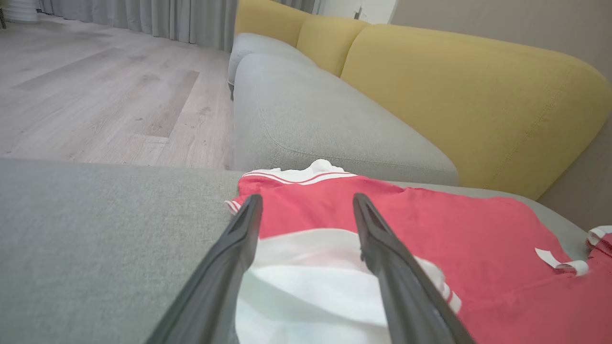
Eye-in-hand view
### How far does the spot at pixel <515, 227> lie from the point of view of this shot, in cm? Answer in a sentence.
The spot at pixel <515, 227> appears at a camera distance of 29.8 cm.

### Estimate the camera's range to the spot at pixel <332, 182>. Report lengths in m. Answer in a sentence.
Looking through the camera, the spot at pixel <332, 182> is about 0.276 m away.

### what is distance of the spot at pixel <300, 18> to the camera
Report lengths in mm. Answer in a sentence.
The spot at pixel <300, 18> sits 2215 mm from the camera.

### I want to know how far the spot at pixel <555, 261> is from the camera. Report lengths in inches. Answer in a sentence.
The camera is separated from the spot at pixel <555, 261> by 10.2 in.

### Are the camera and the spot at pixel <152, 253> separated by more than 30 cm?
no

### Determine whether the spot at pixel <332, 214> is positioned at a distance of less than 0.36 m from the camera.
yes

